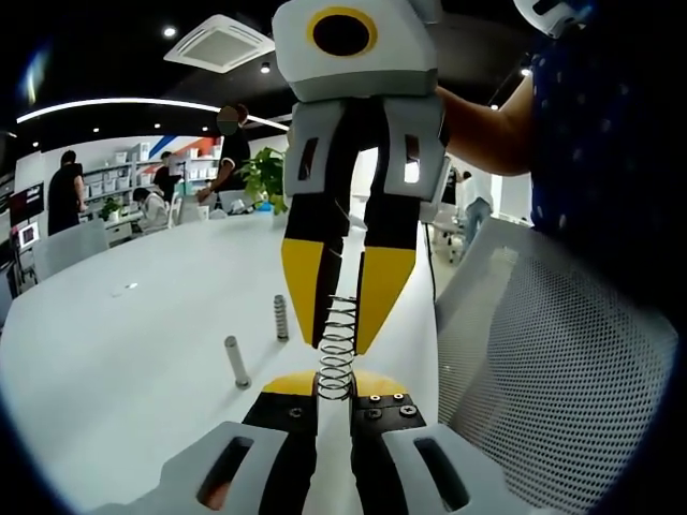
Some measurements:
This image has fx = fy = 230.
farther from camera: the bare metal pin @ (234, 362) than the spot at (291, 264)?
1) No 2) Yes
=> 2
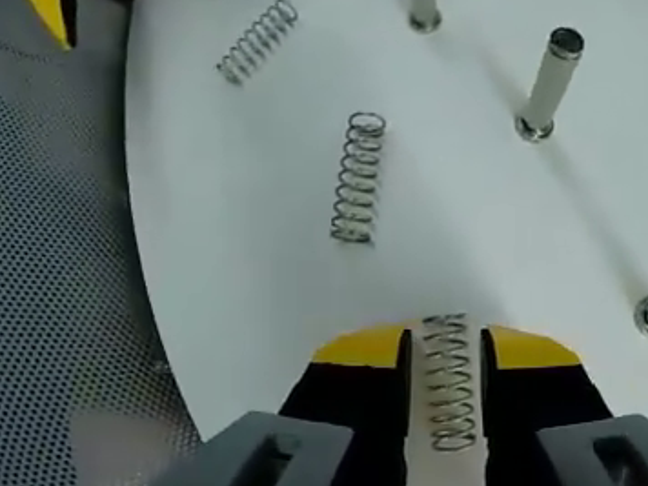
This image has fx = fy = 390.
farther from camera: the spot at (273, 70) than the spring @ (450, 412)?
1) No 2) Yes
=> 2
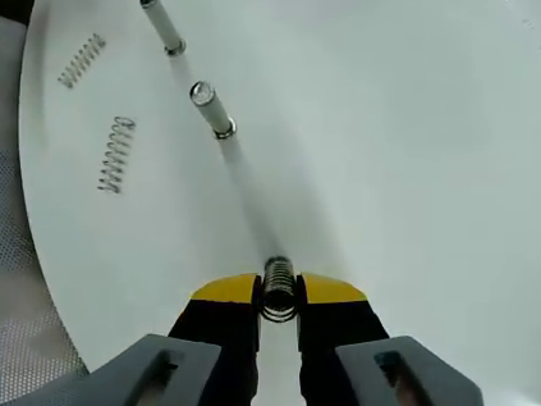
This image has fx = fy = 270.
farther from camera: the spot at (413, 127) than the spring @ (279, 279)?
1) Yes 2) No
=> 1
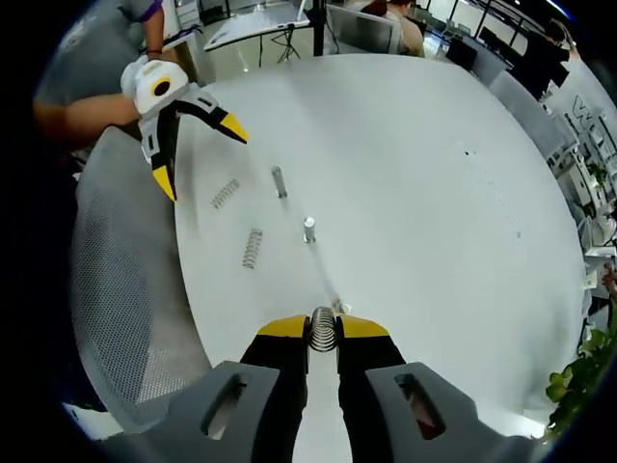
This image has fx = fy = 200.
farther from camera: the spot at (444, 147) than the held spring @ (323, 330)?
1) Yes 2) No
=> 1
